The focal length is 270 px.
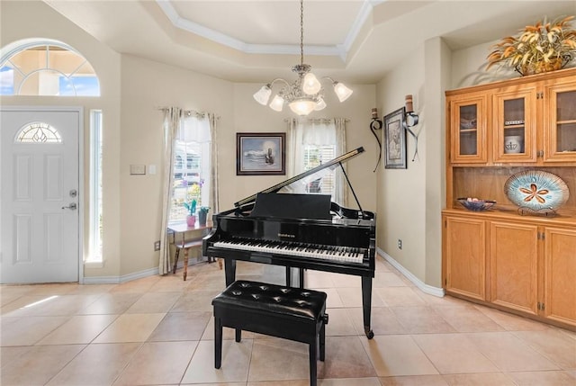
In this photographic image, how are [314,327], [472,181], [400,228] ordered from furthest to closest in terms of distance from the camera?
[400,228]
[472,181]
[314,327]

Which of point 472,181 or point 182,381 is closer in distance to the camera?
point 182,381

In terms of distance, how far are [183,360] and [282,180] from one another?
10.0 feet

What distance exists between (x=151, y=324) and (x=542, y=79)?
430 cm

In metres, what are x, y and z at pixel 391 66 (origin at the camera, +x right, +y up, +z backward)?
(1.48, 1.81, -3.88)

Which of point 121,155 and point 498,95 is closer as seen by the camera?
point 498,95

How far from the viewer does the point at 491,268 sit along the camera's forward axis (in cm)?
277

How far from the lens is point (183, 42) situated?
3.30m

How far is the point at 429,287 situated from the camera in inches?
125

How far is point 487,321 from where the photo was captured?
2.58 meters

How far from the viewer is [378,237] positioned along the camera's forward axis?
469 cm

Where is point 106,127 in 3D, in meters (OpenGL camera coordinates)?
(-2.29, 0.83, -3.44)

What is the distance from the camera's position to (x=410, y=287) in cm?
336

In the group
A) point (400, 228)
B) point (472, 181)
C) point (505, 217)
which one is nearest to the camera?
point (505, 217)

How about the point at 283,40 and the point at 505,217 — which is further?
the point at 283,40

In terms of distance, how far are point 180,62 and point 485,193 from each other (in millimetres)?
4243

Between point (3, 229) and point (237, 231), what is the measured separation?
3190 millimetres

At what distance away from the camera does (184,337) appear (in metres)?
2.34

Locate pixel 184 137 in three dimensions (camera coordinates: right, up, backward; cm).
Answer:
(-153, 83, -403)

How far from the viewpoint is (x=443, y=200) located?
3117 mm

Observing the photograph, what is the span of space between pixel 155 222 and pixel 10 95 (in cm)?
231

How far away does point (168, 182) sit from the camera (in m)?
3.83

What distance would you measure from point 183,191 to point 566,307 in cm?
452
